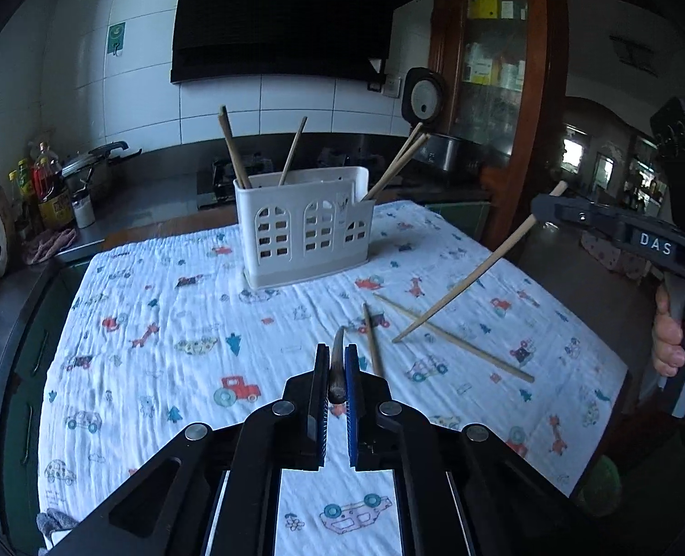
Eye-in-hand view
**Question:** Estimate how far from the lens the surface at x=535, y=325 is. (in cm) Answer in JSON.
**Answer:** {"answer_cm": 35.1}

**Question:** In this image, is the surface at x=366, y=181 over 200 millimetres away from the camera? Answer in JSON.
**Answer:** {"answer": true}

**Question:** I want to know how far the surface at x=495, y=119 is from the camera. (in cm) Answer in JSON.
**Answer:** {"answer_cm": 101.2}

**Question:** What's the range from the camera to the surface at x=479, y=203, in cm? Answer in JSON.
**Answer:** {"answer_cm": 103.5}

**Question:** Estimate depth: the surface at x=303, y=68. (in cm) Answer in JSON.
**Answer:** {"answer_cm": 88.7}

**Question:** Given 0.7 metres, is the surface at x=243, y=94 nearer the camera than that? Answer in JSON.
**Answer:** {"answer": false}

